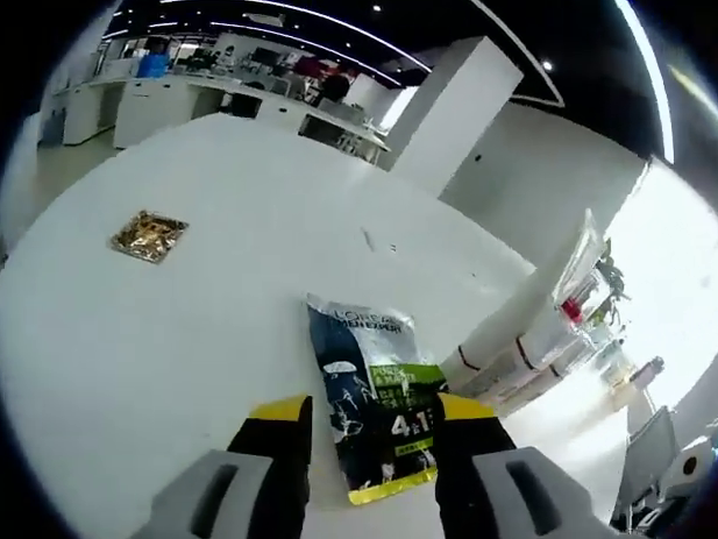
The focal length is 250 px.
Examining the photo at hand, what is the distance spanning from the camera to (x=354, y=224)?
1.207 ft

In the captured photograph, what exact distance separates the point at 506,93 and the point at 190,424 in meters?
3.183

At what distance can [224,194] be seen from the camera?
0.266 meters

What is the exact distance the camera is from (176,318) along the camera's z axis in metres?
0.132

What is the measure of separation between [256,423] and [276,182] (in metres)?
0.355

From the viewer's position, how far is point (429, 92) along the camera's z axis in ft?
6.745

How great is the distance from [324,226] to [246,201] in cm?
10.8

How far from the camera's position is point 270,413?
0.083 meters

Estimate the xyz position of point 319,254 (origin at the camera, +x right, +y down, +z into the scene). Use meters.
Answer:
(-0.043, -0.017, 0.267)

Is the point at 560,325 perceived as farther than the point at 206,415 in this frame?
Yes

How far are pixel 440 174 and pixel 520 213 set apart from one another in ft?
3.257

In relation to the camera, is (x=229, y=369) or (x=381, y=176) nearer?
(x=229, y=369)

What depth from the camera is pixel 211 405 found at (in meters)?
0.106

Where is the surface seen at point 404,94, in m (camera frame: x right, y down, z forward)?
(1.036, -4.264, 4.804)

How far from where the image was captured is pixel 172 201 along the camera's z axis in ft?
0.689

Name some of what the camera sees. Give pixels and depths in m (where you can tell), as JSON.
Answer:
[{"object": "white table", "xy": [196, 339], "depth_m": 0.131}, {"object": "red cap", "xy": [571, 305], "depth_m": 0.145}, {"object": "small gold packet", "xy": [149, 235]}]

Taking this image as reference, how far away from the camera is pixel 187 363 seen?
11.6cm

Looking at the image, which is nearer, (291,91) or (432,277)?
(432,277)
